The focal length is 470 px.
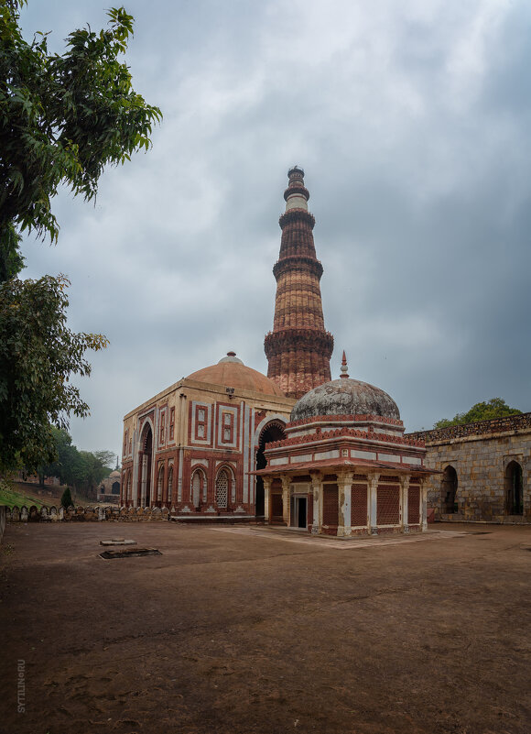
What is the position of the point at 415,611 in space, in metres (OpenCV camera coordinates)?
(2.02, 3.29, 6.30)

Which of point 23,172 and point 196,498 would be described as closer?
point 23,172

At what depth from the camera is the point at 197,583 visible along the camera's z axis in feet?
25.7

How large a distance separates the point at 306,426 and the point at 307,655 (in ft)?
53.0

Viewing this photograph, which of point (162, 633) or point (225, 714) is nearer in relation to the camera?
point (225, 714)

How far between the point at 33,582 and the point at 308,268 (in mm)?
35658

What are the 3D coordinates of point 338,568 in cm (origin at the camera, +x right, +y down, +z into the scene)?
(151, 419, 973)

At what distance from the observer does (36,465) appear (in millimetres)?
7773

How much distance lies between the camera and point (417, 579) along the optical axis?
861 centimetres

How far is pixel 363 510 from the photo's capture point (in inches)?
675

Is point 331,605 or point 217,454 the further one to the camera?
point 217,454

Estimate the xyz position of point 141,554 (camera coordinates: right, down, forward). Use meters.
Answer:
(-2.95, 4.46, 11.10)

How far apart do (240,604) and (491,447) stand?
2149cm

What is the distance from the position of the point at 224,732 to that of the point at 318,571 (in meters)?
6.59

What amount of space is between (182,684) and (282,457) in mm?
17254

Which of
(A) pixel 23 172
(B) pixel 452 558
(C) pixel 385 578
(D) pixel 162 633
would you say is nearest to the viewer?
(D) pixel 162 633

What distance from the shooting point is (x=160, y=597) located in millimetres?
6754

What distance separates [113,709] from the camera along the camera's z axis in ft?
11.0

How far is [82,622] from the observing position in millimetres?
5426

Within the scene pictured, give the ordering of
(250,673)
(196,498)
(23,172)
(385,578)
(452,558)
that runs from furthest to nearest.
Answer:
(196,498)
(452,558)
(385,578)
(23,172)
(250,673)

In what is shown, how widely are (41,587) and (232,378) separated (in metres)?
24.5

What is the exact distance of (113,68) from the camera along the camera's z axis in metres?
6.74

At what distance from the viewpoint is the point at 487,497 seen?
2412 cm
